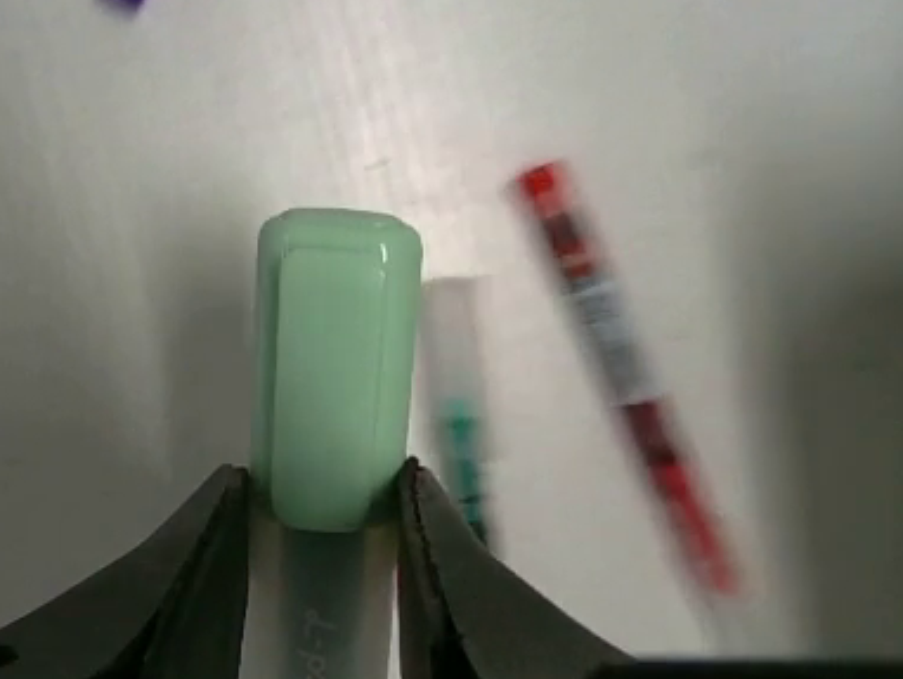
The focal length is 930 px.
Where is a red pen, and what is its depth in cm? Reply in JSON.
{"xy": [544, 188], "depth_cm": 22.1}
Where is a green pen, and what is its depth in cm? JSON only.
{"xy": [341, 270], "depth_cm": 12.5}
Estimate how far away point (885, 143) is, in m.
0.237
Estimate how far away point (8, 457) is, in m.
0.208
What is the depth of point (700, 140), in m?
0.228
